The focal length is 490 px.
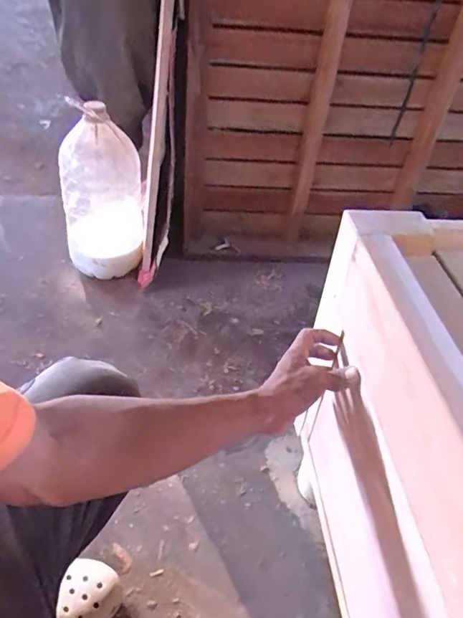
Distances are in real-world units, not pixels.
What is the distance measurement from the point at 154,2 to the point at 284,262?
762 mm

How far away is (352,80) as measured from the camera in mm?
1191

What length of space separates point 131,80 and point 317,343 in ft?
3.63

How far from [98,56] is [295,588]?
1383mm

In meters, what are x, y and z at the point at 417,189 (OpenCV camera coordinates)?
(0.525, -0.337, 1.377)

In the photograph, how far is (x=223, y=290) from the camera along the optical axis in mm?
1298

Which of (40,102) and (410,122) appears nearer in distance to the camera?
(410,122)

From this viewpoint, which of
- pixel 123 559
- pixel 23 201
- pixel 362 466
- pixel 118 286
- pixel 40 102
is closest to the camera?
pixel 362 466

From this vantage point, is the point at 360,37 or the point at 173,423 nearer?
the point at 173,423

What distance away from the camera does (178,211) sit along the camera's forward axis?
1343mm

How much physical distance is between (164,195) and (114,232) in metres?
0.21

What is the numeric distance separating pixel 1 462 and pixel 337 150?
3.702 ft

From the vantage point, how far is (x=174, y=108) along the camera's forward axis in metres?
1.03

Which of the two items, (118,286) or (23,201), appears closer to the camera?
(118,286)

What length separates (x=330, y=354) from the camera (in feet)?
2.09

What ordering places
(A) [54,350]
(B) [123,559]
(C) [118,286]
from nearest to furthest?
1. (B) [123,559]
2. (A) [54,350]
3. (C) [118,286]

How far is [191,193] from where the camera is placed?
131.4cm

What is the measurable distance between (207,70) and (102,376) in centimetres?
91.3

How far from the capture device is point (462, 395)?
392 mm

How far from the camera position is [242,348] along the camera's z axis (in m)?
1.14

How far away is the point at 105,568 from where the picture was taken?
737 millimetres

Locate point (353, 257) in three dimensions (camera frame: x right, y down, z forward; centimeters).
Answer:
(14.2, -5.9, 56.6)

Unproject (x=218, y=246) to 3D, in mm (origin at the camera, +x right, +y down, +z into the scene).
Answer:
(-38, -177, 1391)
